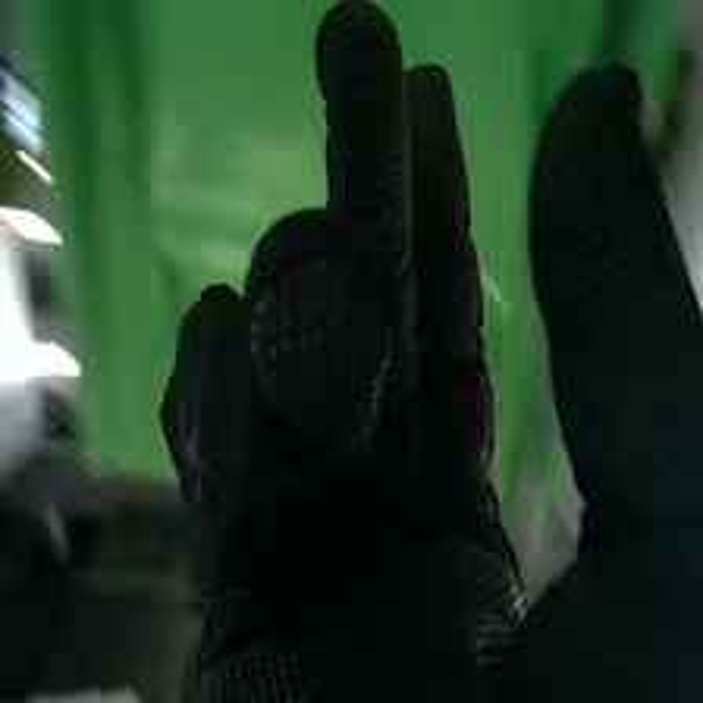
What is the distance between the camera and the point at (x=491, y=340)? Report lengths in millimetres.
1309 mm
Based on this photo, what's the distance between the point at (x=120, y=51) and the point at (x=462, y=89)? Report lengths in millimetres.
1008 mm
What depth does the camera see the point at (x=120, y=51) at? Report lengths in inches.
39.3 in
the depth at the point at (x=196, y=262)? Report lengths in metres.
1.166 m
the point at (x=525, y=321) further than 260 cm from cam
Nope
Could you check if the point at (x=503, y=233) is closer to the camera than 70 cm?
Nope
